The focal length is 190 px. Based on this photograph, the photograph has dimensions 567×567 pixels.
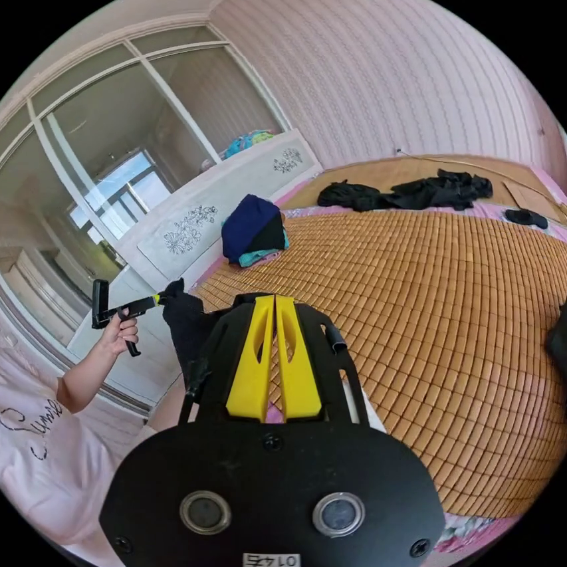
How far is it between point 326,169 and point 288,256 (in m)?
1.649

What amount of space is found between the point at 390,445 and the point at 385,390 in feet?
1.190

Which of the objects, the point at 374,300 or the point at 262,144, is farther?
the point at 262,144

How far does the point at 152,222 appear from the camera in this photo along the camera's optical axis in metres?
0.999

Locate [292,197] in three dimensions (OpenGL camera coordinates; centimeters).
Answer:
(8.7, 79.7, -163.3)

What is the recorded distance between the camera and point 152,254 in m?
1.025

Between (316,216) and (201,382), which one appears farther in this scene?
(316,216)

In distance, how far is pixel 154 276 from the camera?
105.0 cm

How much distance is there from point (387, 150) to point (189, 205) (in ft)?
5.834

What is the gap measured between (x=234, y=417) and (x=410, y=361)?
0.414 metres

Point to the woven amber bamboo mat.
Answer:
(459, 316)

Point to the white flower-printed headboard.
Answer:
(220,217)

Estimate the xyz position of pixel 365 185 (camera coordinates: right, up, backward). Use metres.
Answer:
(0.522, 0.620, -1.043)

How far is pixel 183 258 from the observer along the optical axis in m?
1.151

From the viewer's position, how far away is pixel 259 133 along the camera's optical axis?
5.360ft

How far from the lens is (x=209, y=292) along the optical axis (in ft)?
3.277

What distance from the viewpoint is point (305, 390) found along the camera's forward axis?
6.2 centimetres

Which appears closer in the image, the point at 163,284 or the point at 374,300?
the point at 374,300

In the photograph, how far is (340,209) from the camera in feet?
3.305
